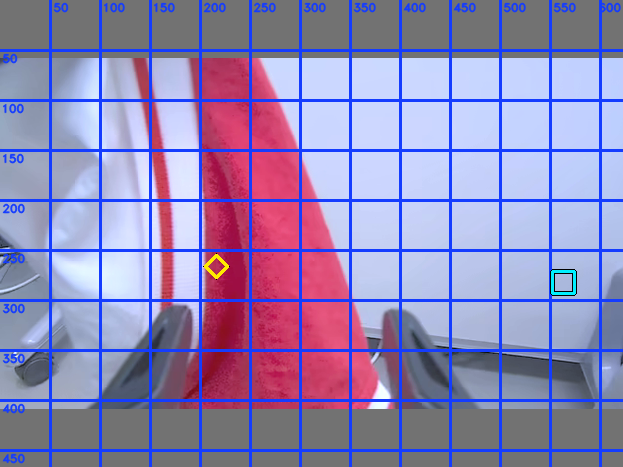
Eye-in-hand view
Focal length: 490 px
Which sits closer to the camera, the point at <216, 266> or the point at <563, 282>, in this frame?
The point at <216, 266> is nearer.
